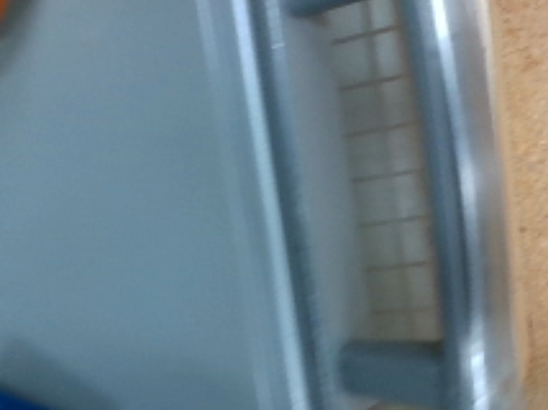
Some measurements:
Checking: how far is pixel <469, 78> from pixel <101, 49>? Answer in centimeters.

9.9

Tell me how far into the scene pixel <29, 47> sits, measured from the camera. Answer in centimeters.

22.4

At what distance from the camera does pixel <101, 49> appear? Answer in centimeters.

21.6

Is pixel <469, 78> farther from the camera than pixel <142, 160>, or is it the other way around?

pixel <142, 160>

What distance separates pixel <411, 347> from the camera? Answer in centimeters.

20.1

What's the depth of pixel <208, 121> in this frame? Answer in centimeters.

20.8

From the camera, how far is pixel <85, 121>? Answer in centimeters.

22.1

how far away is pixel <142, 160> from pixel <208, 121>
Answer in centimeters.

2.3

